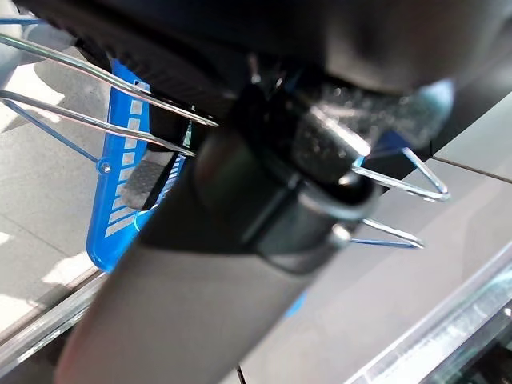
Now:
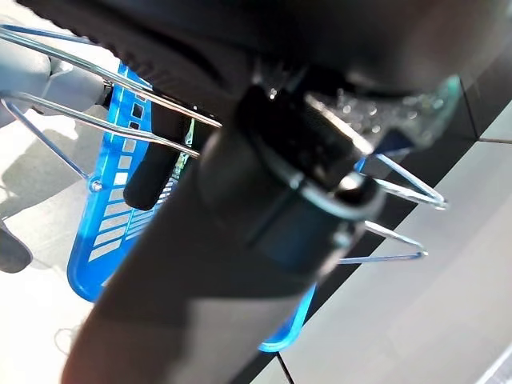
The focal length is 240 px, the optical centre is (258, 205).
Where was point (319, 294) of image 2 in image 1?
hidden
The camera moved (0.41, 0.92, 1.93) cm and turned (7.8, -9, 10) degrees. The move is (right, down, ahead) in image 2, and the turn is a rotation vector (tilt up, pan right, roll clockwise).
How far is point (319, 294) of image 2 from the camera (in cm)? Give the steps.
In image 1: hidden, so can't triangulate
Depth ≈ 59.2 cm
